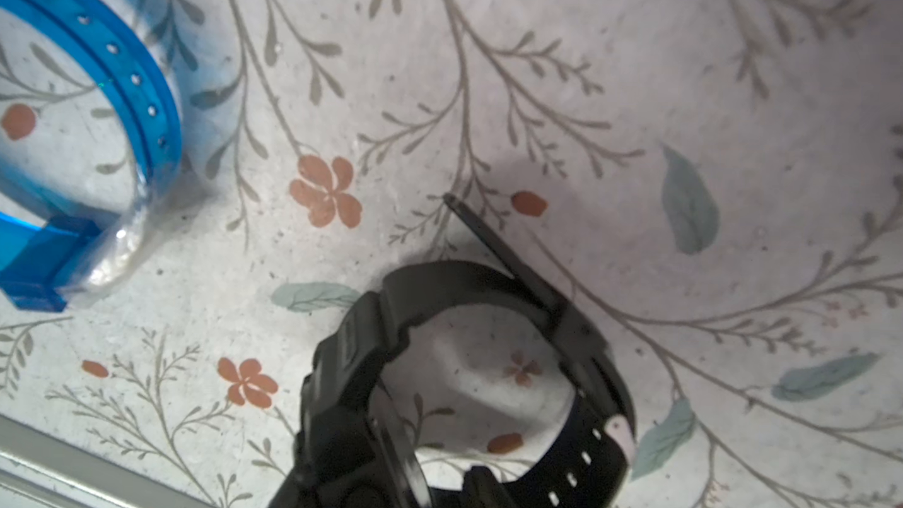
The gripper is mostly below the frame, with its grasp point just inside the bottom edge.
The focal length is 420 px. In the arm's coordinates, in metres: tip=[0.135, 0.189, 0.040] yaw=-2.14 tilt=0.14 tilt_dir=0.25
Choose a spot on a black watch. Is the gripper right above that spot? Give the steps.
Black watch: at (347, 462)
Where the gripper would land: (404, 394)
Error right in the image ≈ -0.008 m
Error up in the image ≈ 0.015 m, ignoring height (the point only appears below the landing spot because of the viewpoint)
Image right, in the arm's axes = (cos(yaw), sin(yaw)) = (cos(-2.14), sin(-2.14)) = (-0.539, -0.842)
Image up, in the arm's axes = (-sin(yaw), cos(yaw)) = (0.842, -0.539)
Move = error right × image right + error up × image up = -0.008 × (-0.539, -0.842) + 0.015 × (0.842, -0.539) = (0.017, -0.001) m
New position = tip + move = (0.135, 0.189) + (0.017, -0.001) = (0.152, 0.188) m
Distance to move = √(0.017² + (-0.001)²) = 0.017 m
Lined up (within 0.02 m)? 0.017 < 0.02, so yes
